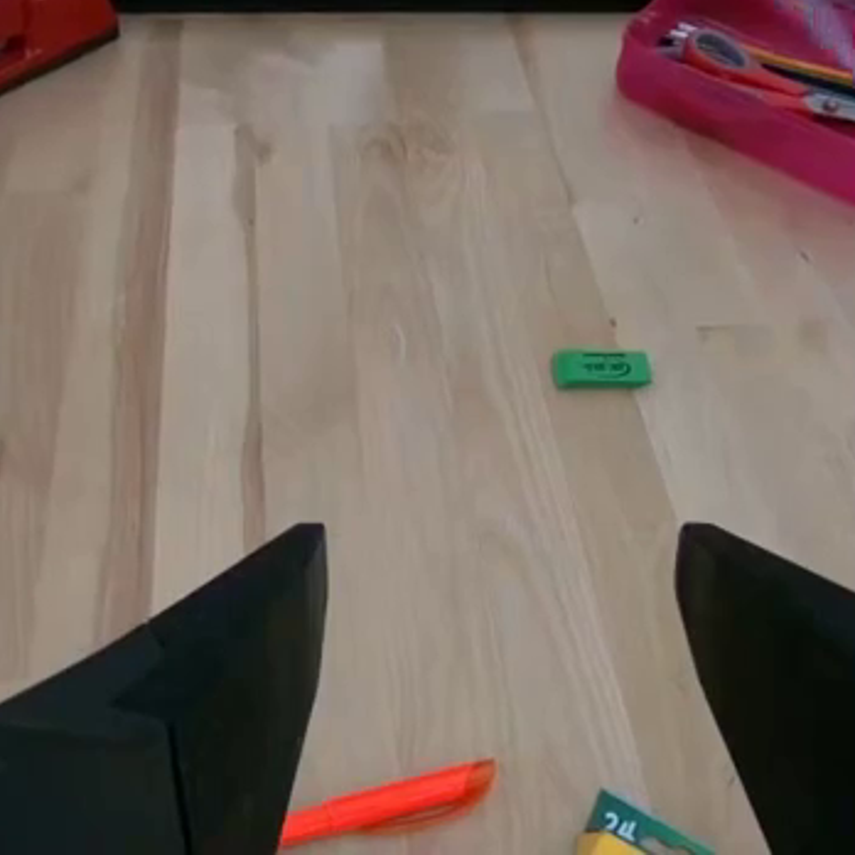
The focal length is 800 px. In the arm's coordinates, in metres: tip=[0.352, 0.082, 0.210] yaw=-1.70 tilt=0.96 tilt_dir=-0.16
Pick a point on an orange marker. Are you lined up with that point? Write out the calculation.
Orange marker: pixel (416, 802)
Where the gripper would land, going straight down: (427, 802)
Offset right in the image: about -0.004 m
Offset up in the image: about -0.001 m
Image right, in the arm's axes = (cos(yaw), sin(yaw)) = (cos(-1.70), sin(-1.70)) = (-0.129, -0.992)
Image up, in the arm's axes = (-sin(yaw), cos(yaw)) = (0.992, -0.129)
Move = offset right * image right + offset up * image up = -0.004 * (-0.129, -0.992) + (-0.001) * (0.992, -0.129) = (0.000, 0.004) m
Target = tip + move = (0.352, 0.082) + (0.000, 0.004) = (0.352, 0.086) m
Distance to move = sqrt(0.000^2 + 0.004^2) = 0.004 m
Lined up (within 0.02 m)? 0.004 < 0.02, so yes
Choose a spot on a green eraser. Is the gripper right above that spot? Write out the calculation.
Green eraser: pixel (585, 367)
Where the gripper would land, going straight down: (427, 802)
Offset right in the image: about 0.081 m
Offset up in the image: about 0.202 m
Image right, in the arm's axes = (cos(yaw), sin(yaw)) = (cos(-1.70), sin(-1.70)) = (-0.129, -0.992)
Image up, in the arm's axes = (-sin(yaw), cos(yaw)) = (0.992, -0.129)
Move = offset right * image right + offset up * image up = 0.081 * (-0.129, -0.992) + 0.202 * (0.992, -0.129) = (0.190, -0.106) m
Target = tip + move = (0.352, 0.082) + (0.190, -0.106) = (0.542, -0.024) m
Distance to move = sqrt(0.190^2 + (-0.106)^2) = 0.218 m
Lined up (within 0.02 m)? 0.218 >= 0.02, so no
